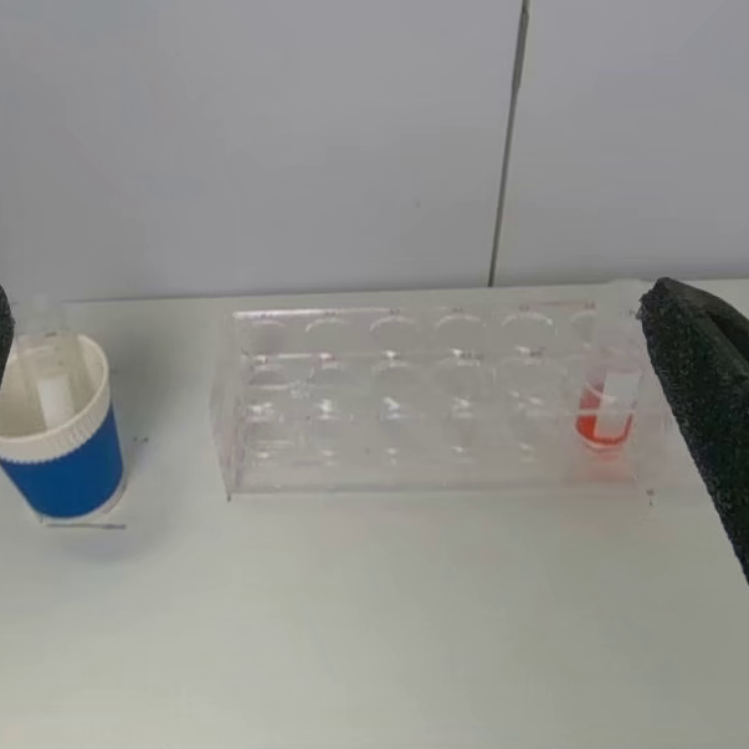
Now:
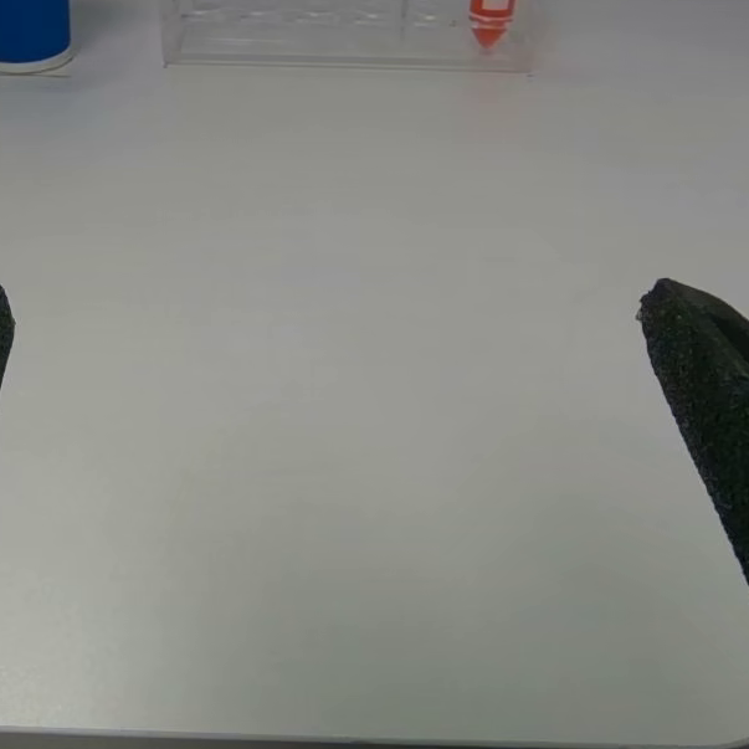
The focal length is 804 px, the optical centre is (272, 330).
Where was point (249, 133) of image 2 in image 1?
[330, 650]
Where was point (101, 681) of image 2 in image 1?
out of view
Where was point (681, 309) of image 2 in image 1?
on the gripper
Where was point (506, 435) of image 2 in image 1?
out of view
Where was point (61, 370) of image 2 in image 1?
out of view
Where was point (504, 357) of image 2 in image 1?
out of view
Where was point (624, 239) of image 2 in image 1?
out of view
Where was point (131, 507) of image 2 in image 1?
out of view
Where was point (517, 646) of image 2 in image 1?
out of view
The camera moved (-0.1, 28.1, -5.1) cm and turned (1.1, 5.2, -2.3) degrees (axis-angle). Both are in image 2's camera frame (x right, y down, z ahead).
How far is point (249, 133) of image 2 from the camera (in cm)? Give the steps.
In image 1: (330, 650)
Lens distortion: small
With the camera's turn undone = (330, 650) rotated by (-1.1, -5.2, 2.3) degrees = (244, 668)
Shift in y = 668 − 133 = 535 px
Pixels from centre = 668 − 330 = 338 px
Depth = (focal length × move down − pixels from centre × move ahead) ÷ shift = (804 × 28.1 − 338 × (-5.1)) ÷ 535 = (22592.4 − (-1723.8)) ÷ 535 = 24316.2 ÷ 535 = 45.5 cm
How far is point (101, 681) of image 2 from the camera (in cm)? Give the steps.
In image 1: out of view, so can't triangulate
Depth ≈ 21.8 cm
